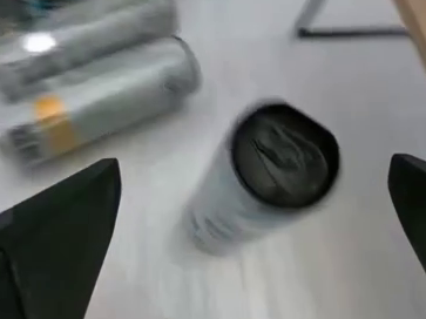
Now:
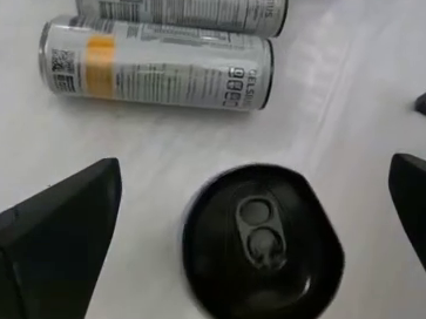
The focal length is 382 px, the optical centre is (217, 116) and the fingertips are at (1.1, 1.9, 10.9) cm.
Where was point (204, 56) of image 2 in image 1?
[135, 72]
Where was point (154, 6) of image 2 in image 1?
[68, 52]
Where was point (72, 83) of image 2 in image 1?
[37, 150]
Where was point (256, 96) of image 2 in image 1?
[190, 83]
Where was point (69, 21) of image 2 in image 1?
[5, 99]
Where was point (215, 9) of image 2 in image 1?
[118, 32]
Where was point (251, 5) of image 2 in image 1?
[144, 15]
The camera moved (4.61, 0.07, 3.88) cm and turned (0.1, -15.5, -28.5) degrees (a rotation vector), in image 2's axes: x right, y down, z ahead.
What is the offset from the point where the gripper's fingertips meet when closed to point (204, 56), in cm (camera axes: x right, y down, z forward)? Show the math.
In image 1: (135, 72)
Lens distortion: small
Corrected for the turn = (135, 72) rotated by (-0.1, 15.5, 28.5) degrees = (266, 65)
Disparity in x = 266 - 204 = 62 px
Pixels from centre = 266 - 217 = 49 px
Depth = (focal length * move right - pixels from centre * move ahead) / disparity = (382 * 4.61 - 49 * 3.88) / 62 = (1761.02 - 190.12) / 62 = 1570.9 / 62 = 25.3 cm
Right of the camera = (x - centre x) * depth / focal length = (204 - 217) * 25.3 / 382 = -0.9 cm
Down from the camera = (y - centre y) * depth / focal length = (56 - 116) * 25.3 / 382 = -4.0 cm
Offset = (right, down, depth) - fingertips = (-0.9, -4.0, 25.3) - (1.1, 1.9, 10.9) = (-2.0, -5.9, 14.4) cm
Between the fingers? no
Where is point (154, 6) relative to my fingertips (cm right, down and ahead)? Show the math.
In image 1: (68, 52)
Lens distortion: small
Corrected for the turn = (68, 52) rotated by (-0.1, 15.5, 28.5) degrees = (219, 20)
Disparity in x = 219 - 154 = 65 px
Pixels from centre = 219 - 217 = 2 px
Depth = (focal length * move right - pixels from centre * move ahead) / disparity = (382 * 4.61 - 2 * 3.88) / 65 = (1761.02 - 7.76) / 65 = 1753.26 / 65 = 27.0 cm
Right of the camera = (x - centre x) * depth / focal length = (154 - 217) * 27.0 / 382 = -4.5 cm
Down from the camera = (y - centre y) * depth / focal length = (6 - 116) * 27.0 / 382 = -7.8 cm
Offset = (right, down, depth) - fingertips = (-4.5, -7.8, 27.0) - (1.1, 1.9, 10.9) = (-5.6, -9.7, 16.1) cm
Between the fingers? no
